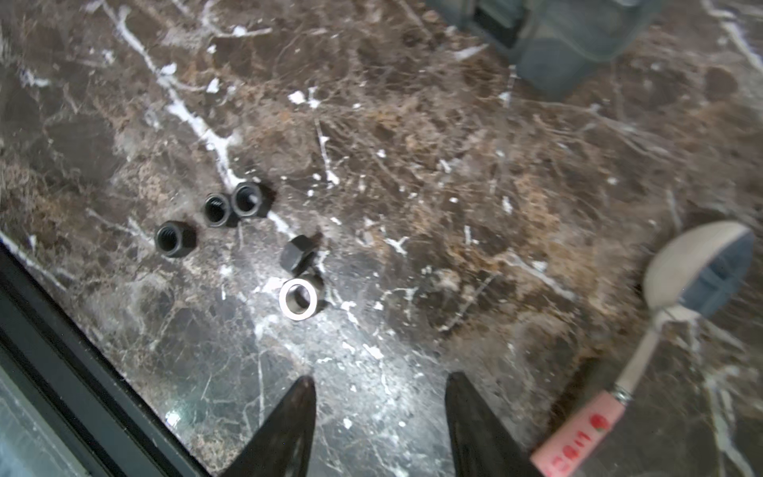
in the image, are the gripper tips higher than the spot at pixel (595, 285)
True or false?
False
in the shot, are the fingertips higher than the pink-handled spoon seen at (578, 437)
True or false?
True
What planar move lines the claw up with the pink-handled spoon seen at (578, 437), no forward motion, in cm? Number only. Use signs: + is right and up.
(9.7, -5.3)
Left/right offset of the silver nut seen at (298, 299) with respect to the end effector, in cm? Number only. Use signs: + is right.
-4.9
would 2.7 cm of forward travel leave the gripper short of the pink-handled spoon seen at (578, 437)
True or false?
False
